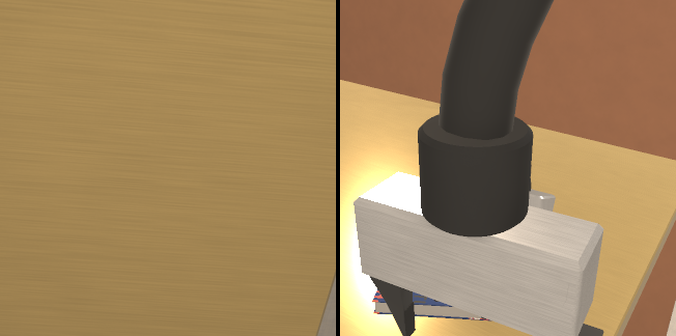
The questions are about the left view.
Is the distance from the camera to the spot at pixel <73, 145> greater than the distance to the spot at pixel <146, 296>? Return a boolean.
False
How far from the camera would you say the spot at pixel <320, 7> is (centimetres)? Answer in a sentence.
In camera coordinates, the spot at pixel <320, 7> has a depth of 12.8 cm.
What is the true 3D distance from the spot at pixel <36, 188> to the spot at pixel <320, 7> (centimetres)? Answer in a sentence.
The spot at pixel <36, 188> and the spot at pixel <320, 7> are 12.1 cm apart.
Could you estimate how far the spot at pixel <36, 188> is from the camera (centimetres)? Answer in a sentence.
The photo places the spot at pixel <36, 188> at a depth of 16.0 cm.
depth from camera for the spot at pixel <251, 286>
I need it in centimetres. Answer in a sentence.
The spot at pixel <251, 286> appears at a camera distance of 17.7 cm.
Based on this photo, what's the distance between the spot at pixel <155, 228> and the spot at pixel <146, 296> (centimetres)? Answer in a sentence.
The straight-line distance between the spot at pixel <155, 228> and the spot at pixel <146, 296> is 3.6 cm.
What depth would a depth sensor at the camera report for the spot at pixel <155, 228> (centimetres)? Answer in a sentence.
From the lens, the spot at pixel <155, 228> is about 16.6 cm away.
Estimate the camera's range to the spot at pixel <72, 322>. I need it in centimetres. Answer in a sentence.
The z-distance from the camera to the spot at pixel <72, 322> is 18.9 cm.
